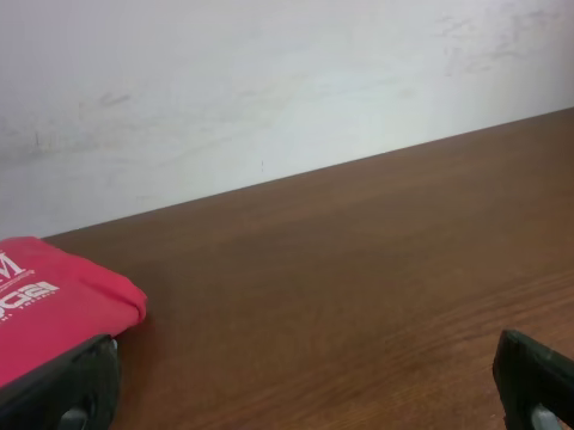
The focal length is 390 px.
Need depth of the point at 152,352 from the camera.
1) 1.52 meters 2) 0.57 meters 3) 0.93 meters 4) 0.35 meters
4
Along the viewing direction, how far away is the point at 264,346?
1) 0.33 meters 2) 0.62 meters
1
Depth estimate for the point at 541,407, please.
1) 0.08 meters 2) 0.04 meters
1
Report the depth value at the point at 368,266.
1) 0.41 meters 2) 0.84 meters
1
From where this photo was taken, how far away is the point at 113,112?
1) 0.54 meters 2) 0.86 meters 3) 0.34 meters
1
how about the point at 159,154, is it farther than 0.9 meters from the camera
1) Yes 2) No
2
